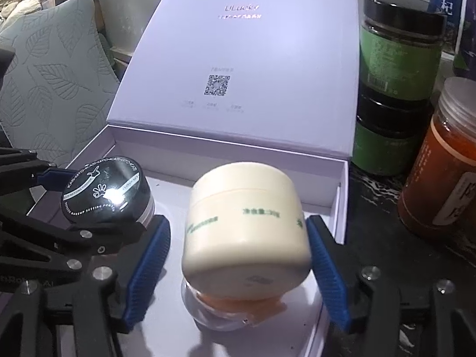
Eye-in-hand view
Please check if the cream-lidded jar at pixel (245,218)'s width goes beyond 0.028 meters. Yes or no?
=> Yes
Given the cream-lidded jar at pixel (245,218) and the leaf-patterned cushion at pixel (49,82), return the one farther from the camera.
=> It would be the leaf-patterned cushion.
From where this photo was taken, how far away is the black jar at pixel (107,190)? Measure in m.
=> The black jar at pixel (107,190) sits about 0.170 meters away.
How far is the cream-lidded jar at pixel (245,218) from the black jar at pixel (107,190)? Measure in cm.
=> I'd say 12.3 centimeters.
